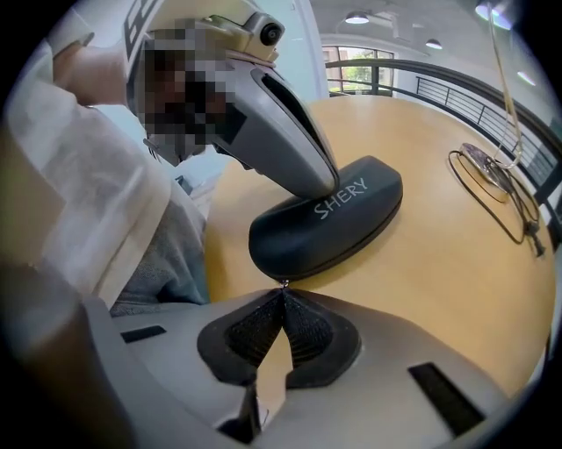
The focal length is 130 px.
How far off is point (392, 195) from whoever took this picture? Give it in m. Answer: about 0.091 metres
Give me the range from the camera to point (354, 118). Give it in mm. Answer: about 273 millimetres
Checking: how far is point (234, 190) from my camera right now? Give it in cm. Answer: about 22.9 centimetres
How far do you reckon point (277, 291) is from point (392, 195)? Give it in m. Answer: about 0.125 metres
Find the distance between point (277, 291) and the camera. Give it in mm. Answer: about 102 millimetres
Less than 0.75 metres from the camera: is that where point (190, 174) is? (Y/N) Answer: N
